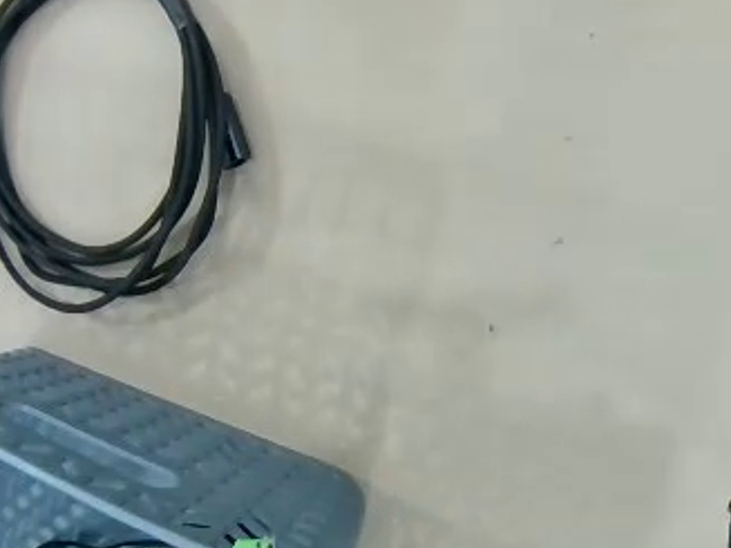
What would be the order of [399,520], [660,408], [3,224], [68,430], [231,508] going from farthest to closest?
[3,224] > [399,520] > [660,408] > [68,430] > [231,508]

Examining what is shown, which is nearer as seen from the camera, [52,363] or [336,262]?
[336,262]

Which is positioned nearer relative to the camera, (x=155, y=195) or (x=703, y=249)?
(x=703, y=249)

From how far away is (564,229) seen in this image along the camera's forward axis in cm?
33.0

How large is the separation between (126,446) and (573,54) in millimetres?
243

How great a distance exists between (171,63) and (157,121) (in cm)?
2.8

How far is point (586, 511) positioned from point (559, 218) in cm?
13.0

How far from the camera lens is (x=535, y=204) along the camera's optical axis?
0.332m

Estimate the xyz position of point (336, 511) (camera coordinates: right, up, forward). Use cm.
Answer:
(-1.4, -9.8, 32.7)

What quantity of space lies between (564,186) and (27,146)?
263 mm

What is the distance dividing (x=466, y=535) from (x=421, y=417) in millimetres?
59

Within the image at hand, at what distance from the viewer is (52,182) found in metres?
0.384

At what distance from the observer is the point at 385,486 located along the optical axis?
0.358 metres

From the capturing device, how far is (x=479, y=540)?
350mm

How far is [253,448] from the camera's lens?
0.355 metres

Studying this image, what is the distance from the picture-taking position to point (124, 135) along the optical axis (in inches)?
14.68

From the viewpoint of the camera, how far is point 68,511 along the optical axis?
0.394m

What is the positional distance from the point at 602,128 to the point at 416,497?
0.595 ft

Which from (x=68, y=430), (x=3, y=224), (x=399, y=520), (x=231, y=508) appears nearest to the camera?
(x=231, y=508)

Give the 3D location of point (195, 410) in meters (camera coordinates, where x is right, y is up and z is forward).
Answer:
(-0.082, -0.064, 0.377)

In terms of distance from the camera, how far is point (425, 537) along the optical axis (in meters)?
0.356

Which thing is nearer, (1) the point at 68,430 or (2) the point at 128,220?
(1) the point at 68,430

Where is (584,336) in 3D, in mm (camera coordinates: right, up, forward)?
(92, -26, 332)
